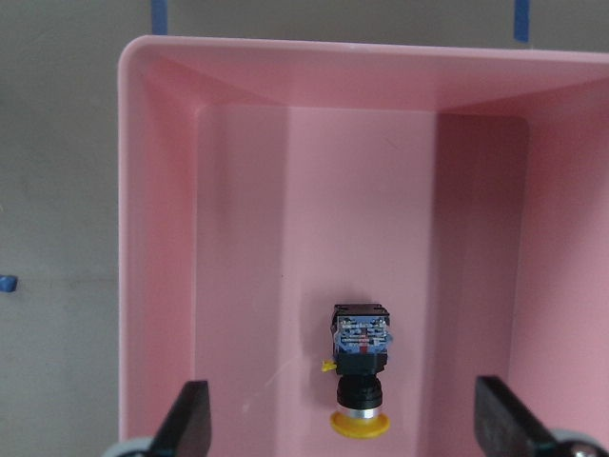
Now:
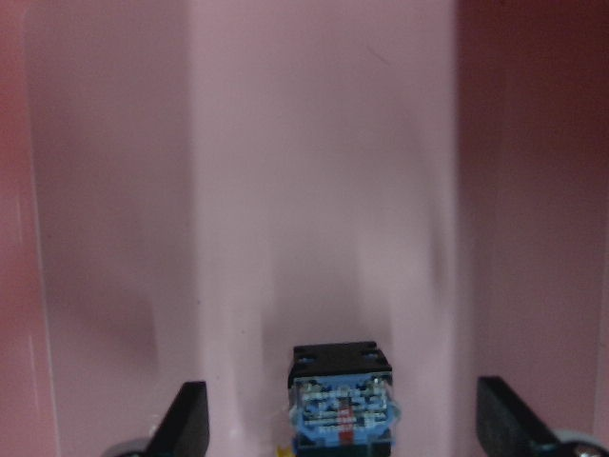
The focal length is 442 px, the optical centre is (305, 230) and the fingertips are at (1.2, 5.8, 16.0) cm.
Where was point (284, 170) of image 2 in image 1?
[334, 205]
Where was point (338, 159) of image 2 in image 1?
[364, 199]
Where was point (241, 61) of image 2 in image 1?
[315, 146]
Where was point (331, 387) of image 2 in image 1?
[356, 322]
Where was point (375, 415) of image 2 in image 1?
[379, 339]
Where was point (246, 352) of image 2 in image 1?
[307, 306]
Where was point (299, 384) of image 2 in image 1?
[340, 319]
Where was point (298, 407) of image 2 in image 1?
[338, 332]
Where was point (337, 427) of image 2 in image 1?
[359, 343]
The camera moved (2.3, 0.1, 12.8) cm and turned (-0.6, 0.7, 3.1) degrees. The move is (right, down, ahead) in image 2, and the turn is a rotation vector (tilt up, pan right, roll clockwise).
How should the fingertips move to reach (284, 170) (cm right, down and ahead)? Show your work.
In image 1: (334, 205)
Lens distortion: small
With the camera's turn undone = (334, 205) rotated by (0.6, -0.7, -3.1) degrees = (327, 199)
Parallax in x = 327 - 284 = 43 px
Pixels from centre = 327 - 305 = 22 px
Depth = (focal length × move right - pixels from centre × move ahead) / parallax = (442 × 2.3 - 22 × 12.8) / 43 = (1016.6 - 281.6) / 43 = 735 / 43 = 17.1 cm
Right of the camera = (x - centre x) × depth / focal length = (284 - 305) × 17.1 / 442 = -0.8 cm
Down from the camera = (y - centre y) × depth / focal length = (170 - 230) × 17.1 / 442 = -2.3 cm
From the fingertips = (right, down, depth) - fingertips = (-0.8, -2.3, 17.1) - (1.2, 5.8, 16.0) = (-2.0, -8.1, 1.1) cm
Would the fingertips close on that exact spot? no
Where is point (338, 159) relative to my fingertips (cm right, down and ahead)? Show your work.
In image 1: (364, 199)
Lens distortion: small
With the camera's turn undone = (364, 199) rotated by (0.6, -0.7, -3.1) degrees = (357, 191)
Parallax in y = 191 - 159 = 32 px
Pixels from centre = 191 - 230 = -39 px
Depth = (focal length × move down - pixels from centre × move ahead) / parallax = (442 × 0.1 - (-39) × 12.8) / 32 = (44.2 - (-499.2)) / 32 = 543.4 / 32 = 17.0 cm
Right of the camera = (x - centre x) × depth / focal length = (338 - 305) × 17.0 / 442 = 1.3 cm
Down from the camera = (y - centre y) × depth / focal length = (159 - 230) × 17.0 / 442 = -2.7 cm
From the fingertips = (right, down, depth) - fingertips = (1.3, -2.7, 17.0) - (1.2, 5.8, 16.0) = (0.1, -8.5, 1.0) cm
Would the fingertips close on that exact spot? no
